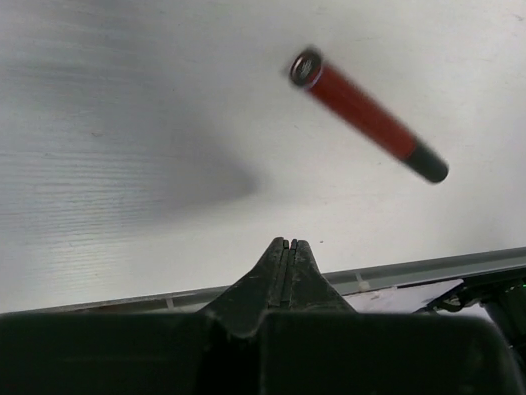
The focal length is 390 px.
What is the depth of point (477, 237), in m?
0.32
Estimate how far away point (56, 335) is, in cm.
3.3
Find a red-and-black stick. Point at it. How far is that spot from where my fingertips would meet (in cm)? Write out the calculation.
Where the fingertips would meet: at (291, 248), depth ≈ 14.9 cm
Red-and-black stick: at (366, 115), depth ≈ 14.7 cm
Ahead = object depth - fingertip depth = 14.7 - 14.9 = -0.2 cm
Right of the fingertips ≈ 2.8 cm
Down from the fingertips ≈ -5.0 cm
Total distance = √(ahead² + right² + down²) = √((-0.2)² + 2.8² + (-5.0)²) = 5.7 cm
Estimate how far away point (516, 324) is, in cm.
43.8
